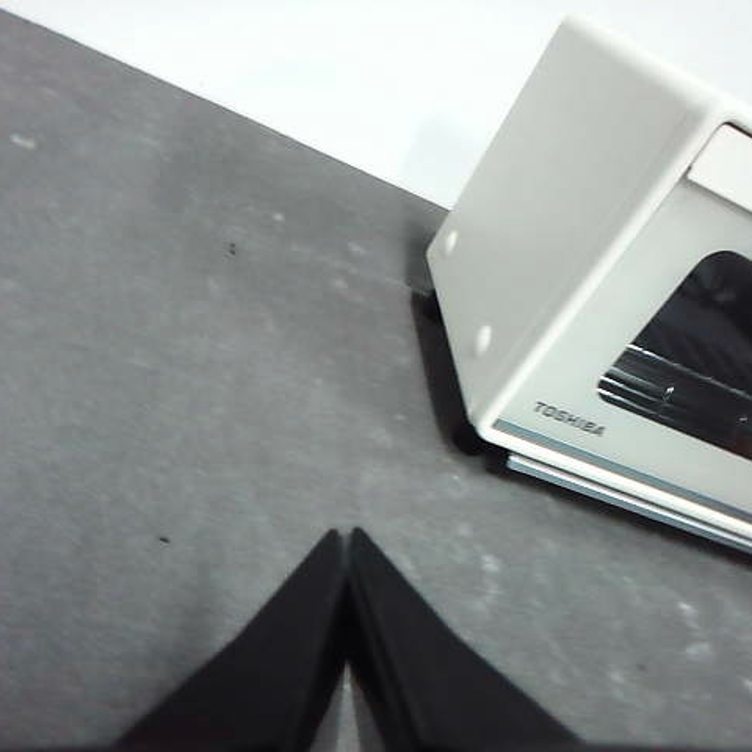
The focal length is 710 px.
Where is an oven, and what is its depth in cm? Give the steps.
Position in the image: (571, 253)
Endpoints: (602, 500), (739, 111)
Size in the image = √((739 − 602)² + (500 − 111)²) = 412 px
Actual size ≈ 20.0 cm
Distance from the camera = focal length × actual size ÷ size in the image = 710 × 20.0 ÷ 412 = 34.5 cm
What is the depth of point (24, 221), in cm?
37.7
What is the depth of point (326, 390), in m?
0.381
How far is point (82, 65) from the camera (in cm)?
59.9
